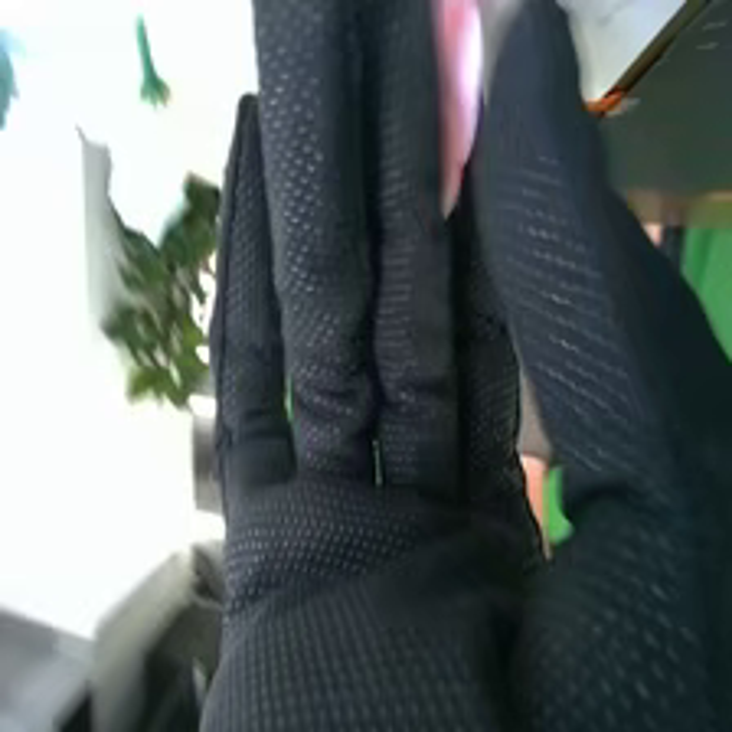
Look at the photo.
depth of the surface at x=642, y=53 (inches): 3.9
